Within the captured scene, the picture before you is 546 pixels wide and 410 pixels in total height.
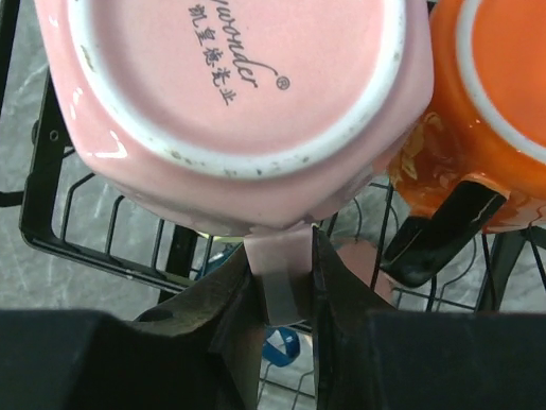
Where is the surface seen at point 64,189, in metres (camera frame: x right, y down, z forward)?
(-0.240, -0.018, 0.497)

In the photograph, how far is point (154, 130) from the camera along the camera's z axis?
0.076m

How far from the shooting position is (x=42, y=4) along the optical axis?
7.9 cm

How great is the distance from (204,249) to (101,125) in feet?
1.259

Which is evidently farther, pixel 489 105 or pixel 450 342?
pixel 489 105

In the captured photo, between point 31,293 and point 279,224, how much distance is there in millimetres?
530

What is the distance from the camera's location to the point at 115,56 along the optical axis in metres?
0.077

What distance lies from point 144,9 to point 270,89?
0.028 meters

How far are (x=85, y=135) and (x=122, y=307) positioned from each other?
1.475 ft

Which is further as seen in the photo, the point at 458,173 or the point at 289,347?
the point at 289,347

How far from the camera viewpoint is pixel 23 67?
0.498 m

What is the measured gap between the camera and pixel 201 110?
3.11 inches

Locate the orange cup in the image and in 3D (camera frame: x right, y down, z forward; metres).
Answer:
(541, 74), at (0.073, -0.035, 0.106)

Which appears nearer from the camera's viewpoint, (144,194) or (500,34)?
(144,194)

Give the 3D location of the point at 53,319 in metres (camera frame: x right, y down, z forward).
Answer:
(-0.019, 0.010, 0.037)

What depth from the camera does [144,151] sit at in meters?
0.076

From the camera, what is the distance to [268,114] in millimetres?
80

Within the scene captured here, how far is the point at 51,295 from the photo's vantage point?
512mm
